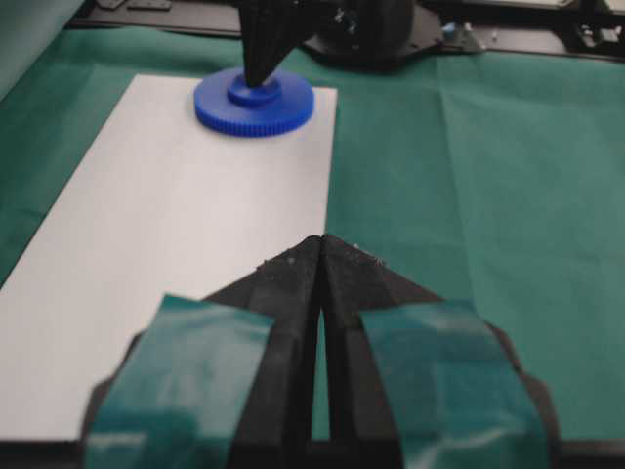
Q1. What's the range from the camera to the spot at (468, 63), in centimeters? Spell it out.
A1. Seventy-five centimetres.

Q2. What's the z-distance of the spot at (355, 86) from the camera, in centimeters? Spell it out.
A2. Seventy centimetres.

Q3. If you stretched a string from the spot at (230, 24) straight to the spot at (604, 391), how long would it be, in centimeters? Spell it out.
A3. Sixty-eight centimetres.

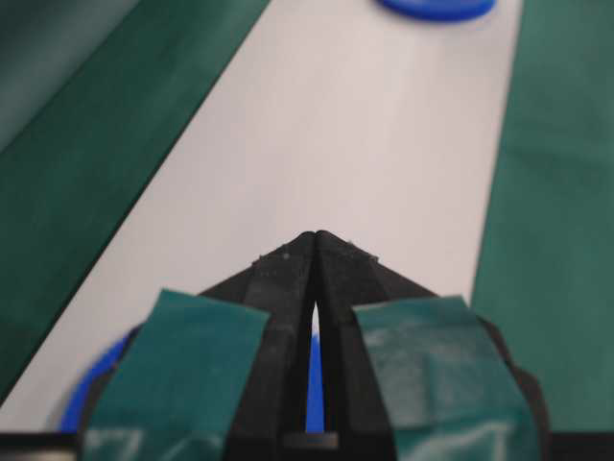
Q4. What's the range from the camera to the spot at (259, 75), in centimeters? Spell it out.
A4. Fifty-one centimetres.

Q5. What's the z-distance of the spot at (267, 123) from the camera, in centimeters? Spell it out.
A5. Forty-seven centimetres.

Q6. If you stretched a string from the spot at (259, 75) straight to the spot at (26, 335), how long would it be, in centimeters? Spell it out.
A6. Twenty-eight centimetres.

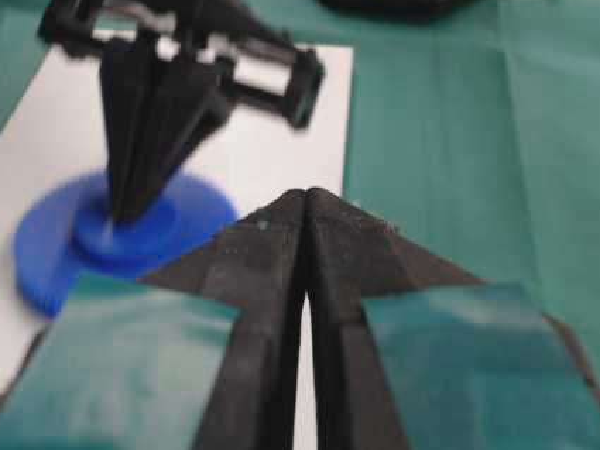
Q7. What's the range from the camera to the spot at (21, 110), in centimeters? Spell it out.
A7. Sixty-one centimetres.

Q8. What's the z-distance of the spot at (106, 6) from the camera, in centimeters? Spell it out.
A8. Forty-five centimetres.

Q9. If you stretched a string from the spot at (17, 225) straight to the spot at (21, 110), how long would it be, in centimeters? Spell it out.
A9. Thirteen centimetres.

